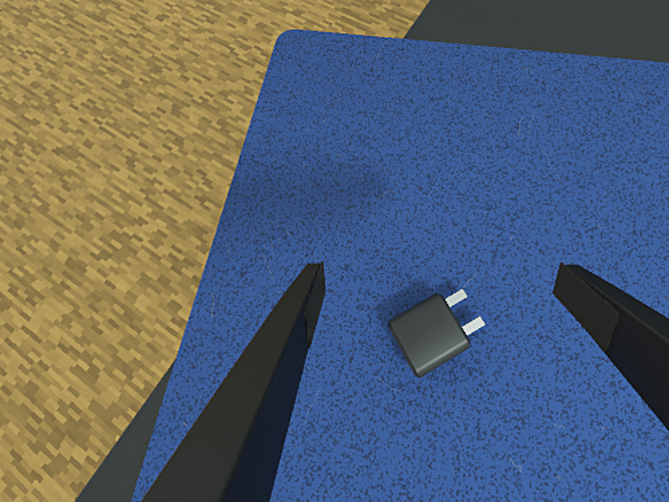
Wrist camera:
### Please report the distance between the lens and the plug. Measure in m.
It's about 0.21 meters away.

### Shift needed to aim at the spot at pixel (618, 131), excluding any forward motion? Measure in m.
Move 0.19 meters right and 0.03 meters up to align with the spot at pixel (618, 131).

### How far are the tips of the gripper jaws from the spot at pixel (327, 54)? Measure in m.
That's about 0.28 meters.

